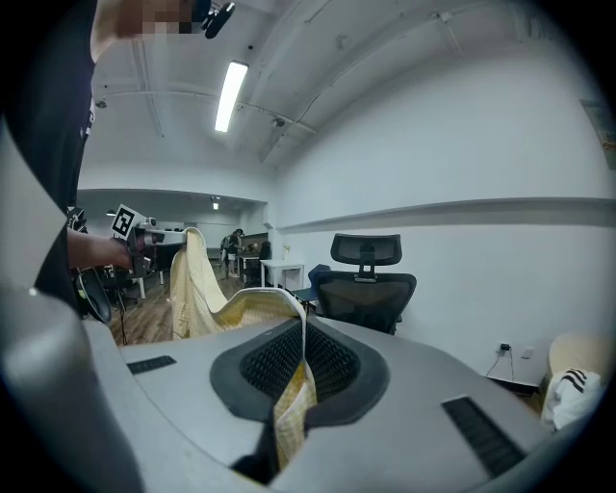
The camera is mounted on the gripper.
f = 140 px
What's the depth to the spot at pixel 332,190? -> 1.91 m
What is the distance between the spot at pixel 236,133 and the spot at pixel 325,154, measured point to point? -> 1.99 m
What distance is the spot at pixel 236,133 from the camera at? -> 2.36 m
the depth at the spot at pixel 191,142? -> 2.36 m
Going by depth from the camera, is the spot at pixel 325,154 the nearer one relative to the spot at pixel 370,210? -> nope
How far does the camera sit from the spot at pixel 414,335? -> 1.10 m
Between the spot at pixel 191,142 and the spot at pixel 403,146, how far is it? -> 4.05 m
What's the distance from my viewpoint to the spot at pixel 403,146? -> 1.06 m
